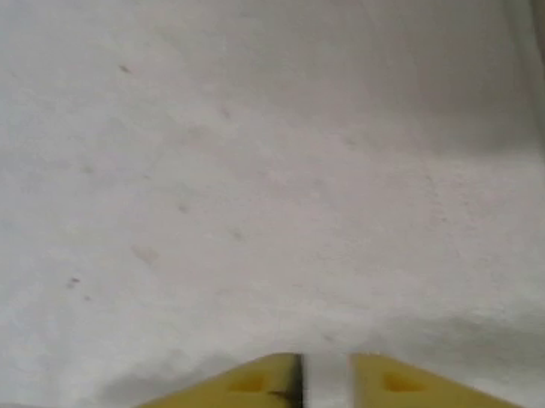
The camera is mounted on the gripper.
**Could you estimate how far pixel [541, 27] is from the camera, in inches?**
3.6 inches.

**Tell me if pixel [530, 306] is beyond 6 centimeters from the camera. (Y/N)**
Y.

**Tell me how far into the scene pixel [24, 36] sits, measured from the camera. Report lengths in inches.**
5.3 inches.

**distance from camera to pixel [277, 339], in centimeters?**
17.2 centimeters.

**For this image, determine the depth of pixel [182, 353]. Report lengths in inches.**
7.7 inches.

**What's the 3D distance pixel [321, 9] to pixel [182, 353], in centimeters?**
12.9 centimeters.

